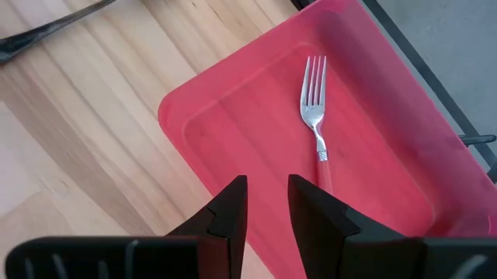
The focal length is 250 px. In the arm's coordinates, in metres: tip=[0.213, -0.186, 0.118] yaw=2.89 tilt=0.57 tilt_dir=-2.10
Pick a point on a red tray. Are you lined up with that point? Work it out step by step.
Red tray: pixel (232, 108)
Where the gripper would land: (235, 185)
Error right in the picture ≈ -0.004 m
Error up in the picture ≈ 0.071 m
Picture right, in the arm's axes = (cos(yaw), sin(yaw)) = (cos(2.89), sin(2.89)) = (-0.969, 0.249)
Picture up, in the arm's axes = (-sin(yaw), cos(yaw)) = (-0.249, -0.969)
Move = error right * picture right + error up * picture up = -0.004 * (-0.969, 0.249) + 0.071 * (-0.249, -0.969) = (-0.014, -0.070) m
New position = tip + move = (0.213, -0.186) + (-0.014, -0.070) = (0.199, -0.256) m
Length of the move = sqrt((-0.014)^2 + (-0.070)^2) = 0.071 m
Lined up (within 0.02 m)? 0.071 >= 0.02, so no
